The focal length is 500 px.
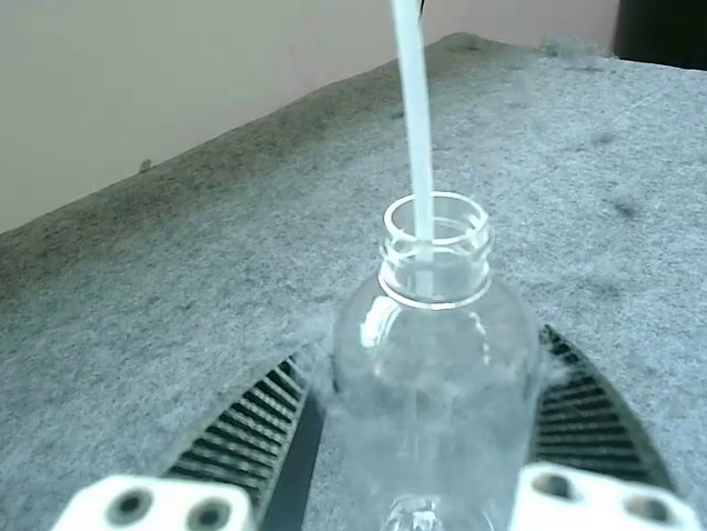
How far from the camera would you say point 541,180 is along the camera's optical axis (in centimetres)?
38.5

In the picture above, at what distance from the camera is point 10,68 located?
366mm

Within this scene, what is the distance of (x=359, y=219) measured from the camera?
1.221 feet

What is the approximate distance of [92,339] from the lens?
11.89 inches

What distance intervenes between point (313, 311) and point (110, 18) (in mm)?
295

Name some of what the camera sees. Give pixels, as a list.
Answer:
- dip tube [411, 109]
- bottle [434, 364]

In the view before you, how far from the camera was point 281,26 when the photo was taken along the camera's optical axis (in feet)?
1.637

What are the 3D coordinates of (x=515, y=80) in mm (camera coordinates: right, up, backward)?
(170, 194, -528)

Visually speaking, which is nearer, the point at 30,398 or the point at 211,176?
the point at 30,398

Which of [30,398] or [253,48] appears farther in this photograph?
[253,48]

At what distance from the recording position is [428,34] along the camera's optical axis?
633 mm

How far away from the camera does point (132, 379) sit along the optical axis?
0.276 metres

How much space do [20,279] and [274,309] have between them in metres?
0.193

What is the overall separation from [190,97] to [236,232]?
17.5 centimetres

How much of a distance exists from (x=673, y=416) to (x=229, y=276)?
26.0 centimetres

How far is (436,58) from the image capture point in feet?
1.996

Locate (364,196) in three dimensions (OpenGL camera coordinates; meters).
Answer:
(0.009, 0.055, -0.394)
